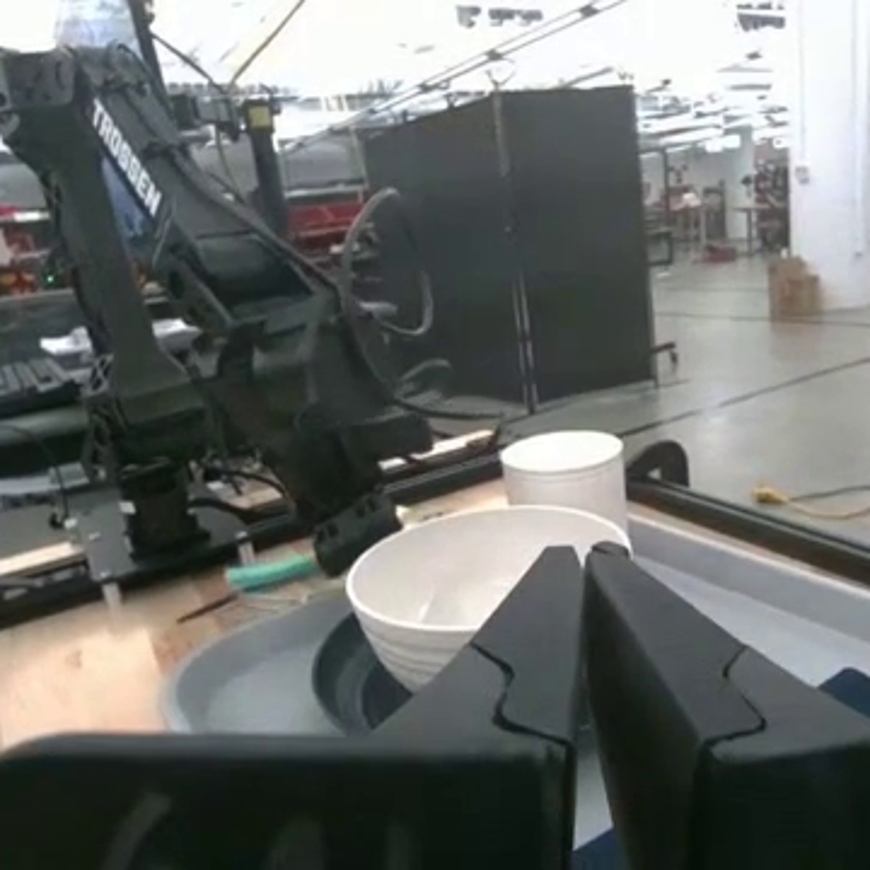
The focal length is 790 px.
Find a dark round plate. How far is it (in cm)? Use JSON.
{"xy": [358, 689], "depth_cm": 41.5}
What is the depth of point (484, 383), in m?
4.34
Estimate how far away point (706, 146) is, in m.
4.94
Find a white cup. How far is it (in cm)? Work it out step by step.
Position in the image: (561, 467)
Edge pixels: (503, 480), (624, 480)
Apparent size = 624 - 503 = 121 px
Real size: about 8.3 cm
Depth = focal length * real size / apparent size = 790 * 8.3 / 121 = 54.2 cm
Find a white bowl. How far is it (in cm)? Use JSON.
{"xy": [428, 583], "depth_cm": 45.9}
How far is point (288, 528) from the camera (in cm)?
70.0
